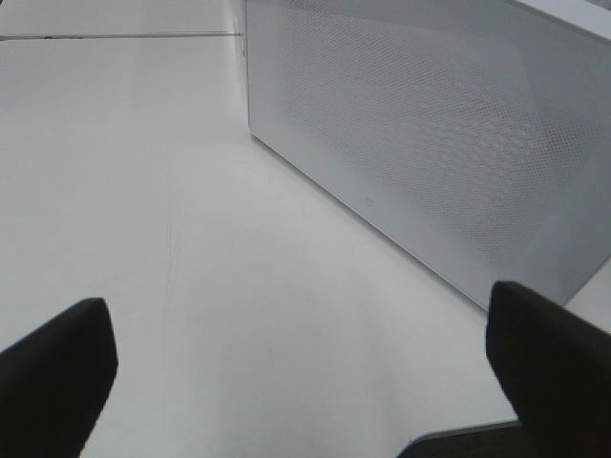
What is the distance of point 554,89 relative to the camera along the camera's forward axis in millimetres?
269

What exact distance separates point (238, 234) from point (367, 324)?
14.8 cm

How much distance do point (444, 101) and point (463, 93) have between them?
0.016 m

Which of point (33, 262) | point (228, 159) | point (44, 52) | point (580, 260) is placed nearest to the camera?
point (580, 260)

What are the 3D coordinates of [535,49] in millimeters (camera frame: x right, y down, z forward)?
(129, -89, 266)

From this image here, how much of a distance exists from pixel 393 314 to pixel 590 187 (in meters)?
0.186

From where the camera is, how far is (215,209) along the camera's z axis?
0.472 metres

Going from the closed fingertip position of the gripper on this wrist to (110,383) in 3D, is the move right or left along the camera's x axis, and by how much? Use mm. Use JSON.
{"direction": "left", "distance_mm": 48}

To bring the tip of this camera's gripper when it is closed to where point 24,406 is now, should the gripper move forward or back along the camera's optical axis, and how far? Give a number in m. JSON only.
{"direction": "back", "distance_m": 0.036}

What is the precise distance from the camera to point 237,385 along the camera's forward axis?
35.8 cm

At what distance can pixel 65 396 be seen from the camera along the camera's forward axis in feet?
0.322

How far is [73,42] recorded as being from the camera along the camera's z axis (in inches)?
25.88

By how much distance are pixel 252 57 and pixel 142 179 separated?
0.556 ft

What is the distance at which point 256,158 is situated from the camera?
1.721ft

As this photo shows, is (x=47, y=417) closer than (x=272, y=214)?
Yes

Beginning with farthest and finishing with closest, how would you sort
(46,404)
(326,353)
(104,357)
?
(326,353) → (104,357) → (46,404)

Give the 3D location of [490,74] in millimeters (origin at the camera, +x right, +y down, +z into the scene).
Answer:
(115, -82, 293)

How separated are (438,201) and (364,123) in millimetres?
89

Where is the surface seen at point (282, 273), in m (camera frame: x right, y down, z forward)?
(-0.020, 0.059, 0.426)

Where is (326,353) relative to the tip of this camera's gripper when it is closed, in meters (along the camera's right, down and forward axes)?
(0.018, 0.085, 0.258)

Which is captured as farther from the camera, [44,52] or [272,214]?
[44,52]

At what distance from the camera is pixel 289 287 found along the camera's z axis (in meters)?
0.417

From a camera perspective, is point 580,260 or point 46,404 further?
point 580,260

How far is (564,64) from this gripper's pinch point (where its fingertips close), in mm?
226

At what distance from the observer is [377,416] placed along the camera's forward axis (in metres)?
0.349

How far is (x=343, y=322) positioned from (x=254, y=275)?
0.090 m

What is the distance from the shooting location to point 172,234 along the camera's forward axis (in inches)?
17.67
